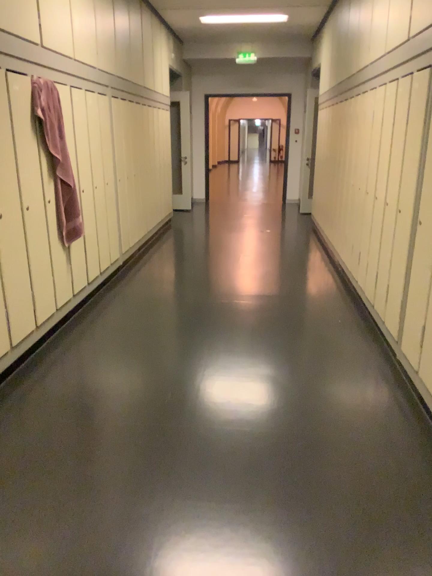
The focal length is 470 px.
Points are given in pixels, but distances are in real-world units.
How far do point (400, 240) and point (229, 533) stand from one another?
1.95m

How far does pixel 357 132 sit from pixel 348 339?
1.93m

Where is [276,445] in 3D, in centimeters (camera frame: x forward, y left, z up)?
(225, -29, -78)

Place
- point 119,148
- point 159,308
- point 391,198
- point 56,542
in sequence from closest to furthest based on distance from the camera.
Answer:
point 56,542 → point 391,198 → point 159,308 → point 119,148

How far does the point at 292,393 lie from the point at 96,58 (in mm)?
3267

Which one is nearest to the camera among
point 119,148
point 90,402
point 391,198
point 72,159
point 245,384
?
point 90,402

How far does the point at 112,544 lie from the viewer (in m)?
1.70

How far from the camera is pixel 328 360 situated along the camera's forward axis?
3115mm

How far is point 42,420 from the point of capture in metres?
2.44

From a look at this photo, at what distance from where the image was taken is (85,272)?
13.3 feet

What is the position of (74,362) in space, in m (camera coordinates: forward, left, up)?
(3.07, 0.92, -0.52)

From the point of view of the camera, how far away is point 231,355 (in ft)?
10.4

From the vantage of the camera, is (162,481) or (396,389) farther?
(396,389)

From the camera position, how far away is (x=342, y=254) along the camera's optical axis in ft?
15.9

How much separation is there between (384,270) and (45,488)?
2.41 meters

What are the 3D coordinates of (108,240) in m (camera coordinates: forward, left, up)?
(4.61, 1.05, 0.40)

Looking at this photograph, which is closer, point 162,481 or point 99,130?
point 162,481

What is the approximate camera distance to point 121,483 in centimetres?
199

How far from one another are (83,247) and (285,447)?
2471 mm

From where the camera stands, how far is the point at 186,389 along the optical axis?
2.75 m

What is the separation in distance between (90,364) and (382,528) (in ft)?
6.42

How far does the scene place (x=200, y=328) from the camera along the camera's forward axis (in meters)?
3.61

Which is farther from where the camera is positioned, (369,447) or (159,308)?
(159,308)
